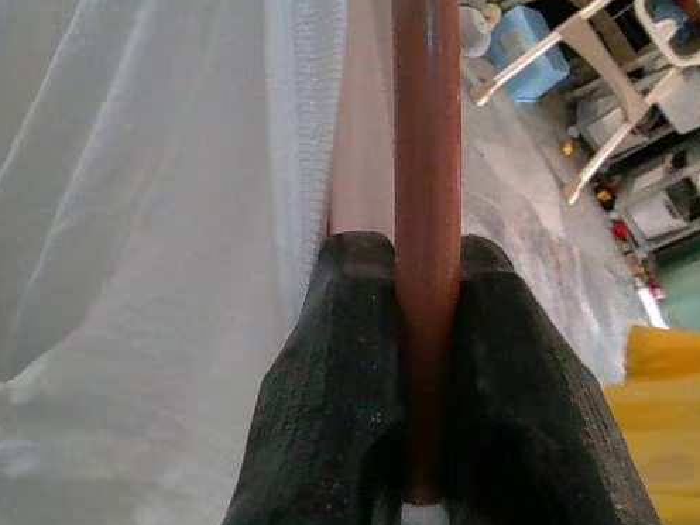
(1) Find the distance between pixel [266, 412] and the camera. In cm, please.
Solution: 6 cm.
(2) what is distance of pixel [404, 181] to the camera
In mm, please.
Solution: The depth is 69 mm.
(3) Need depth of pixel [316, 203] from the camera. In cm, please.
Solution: Approximately 10 cm.
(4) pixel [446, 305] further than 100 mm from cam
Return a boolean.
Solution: false
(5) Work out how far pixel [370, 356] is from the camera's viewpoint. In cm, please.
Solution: About 6 cm from the camera.
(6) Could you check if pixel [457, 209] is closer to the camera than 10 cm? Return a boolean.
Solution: true
